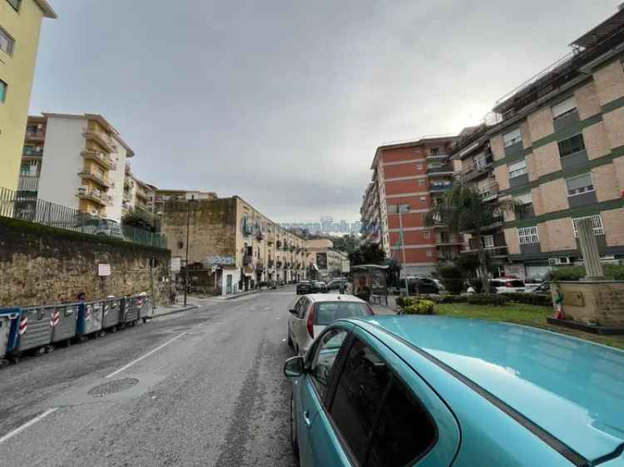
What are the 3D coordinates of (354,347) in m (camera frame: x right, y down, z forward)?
(0.33, 0.88, 2.16)

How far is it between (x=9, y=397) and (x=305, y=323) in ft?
18.7

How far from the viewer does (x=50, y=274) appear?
12.2m

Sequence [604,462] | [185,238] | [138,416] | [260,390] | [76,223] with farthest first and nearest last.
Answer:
1. [185,238]
2. [76,223]
3. [260,390]
4. [138,416]
5. [604,462]

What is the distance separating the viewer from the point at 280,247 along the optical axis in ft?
220

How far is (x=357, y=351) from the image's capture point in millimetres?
2104

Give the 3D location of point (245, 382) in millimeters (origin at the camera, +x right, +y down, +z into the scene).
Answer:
(-1317, 2973, 5586)

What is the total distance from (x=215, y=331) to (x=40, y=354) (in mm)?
5097

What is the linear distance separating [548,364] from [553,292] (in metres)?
12.0

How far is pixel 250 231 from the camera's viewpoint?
144 ft

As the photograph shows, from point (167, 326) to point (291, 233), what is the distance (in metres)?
64.6

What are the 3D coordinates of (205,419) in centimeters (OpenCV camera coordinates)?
(-158, 275, 416)

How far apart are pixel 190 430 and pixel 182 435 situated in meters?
0.14

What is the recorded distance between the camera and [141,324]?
560 inches

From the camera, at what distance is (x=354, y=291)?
21203mm

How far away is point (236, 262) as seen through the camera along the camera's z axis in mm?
39094

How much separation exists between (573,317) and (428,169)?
35891 mm

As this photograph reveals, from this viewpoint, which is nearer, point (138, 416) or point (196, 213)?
point (138, 416)

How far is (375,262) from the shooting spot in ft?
113

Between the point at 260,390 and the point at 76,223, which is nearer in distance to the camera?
the point at 260,390

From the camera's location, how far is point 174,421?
13.4 feet

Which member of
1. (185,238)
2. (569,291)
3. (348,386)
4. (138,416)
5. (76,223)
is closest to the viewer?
(348,386)

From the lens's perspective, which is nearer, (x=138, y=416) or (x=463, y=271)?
(x=138, y=416)
